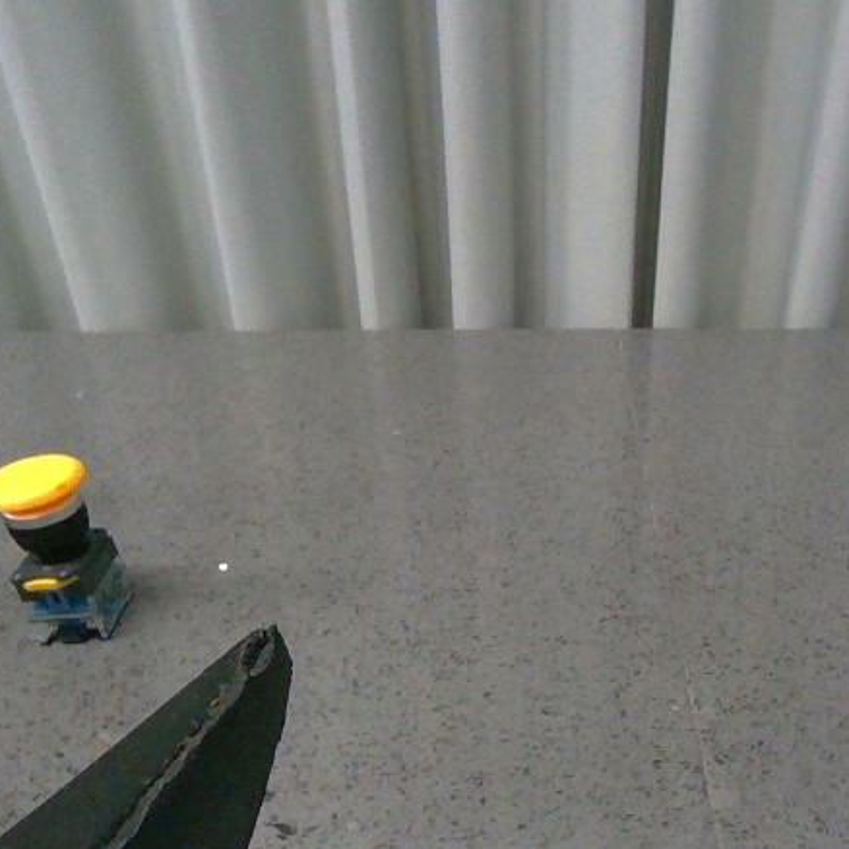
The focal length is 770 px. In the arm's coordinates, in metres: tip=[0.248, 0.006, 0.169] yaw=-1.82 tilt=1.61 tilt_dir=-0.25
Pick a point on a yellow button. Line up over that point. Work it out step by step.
Yellow button: pixel (33, 485)
Where the gripper would land: below the image
Offset right in the image ≈ -0.205 m
Offset up in the image ≈ 0.194 m
Image right, in the arm's axes = (cos(yaw), sin(yaw)) = (cos(-1.82), sin(-1.82)) = (-0.247, -0.969)
Image up, in the arm's axes = (-sin(yaw), cos(yaw)) = (0.969, -0.247)
Move = offset right * image right + offset up * image up = -0.205 * (-0.247, -0.969) + 0.194 * (0.969, -0.247) = (0.239, 0.151) m
Goal = tip + move = (0.248, 0.006) + (0.239, 0.151) = (0.487, 0.157) m
Length of the move = sqrt(0.239^2 + 0.151^2) = 0.283 m
Lined up to begin with (within 0.02 m)? 0.283 >= 0.02, so no
